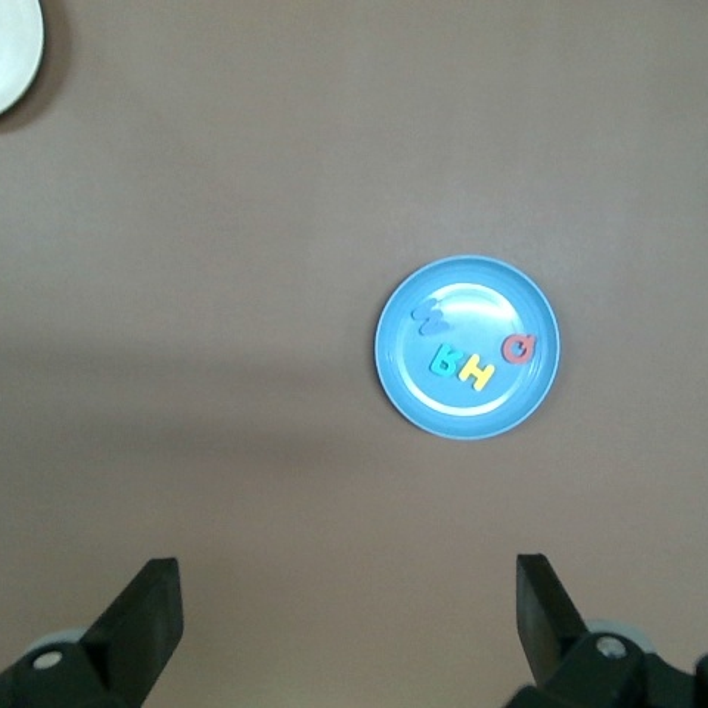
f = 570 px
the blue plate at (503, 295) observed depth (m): 0.62
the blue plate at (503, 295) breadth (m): 0.20
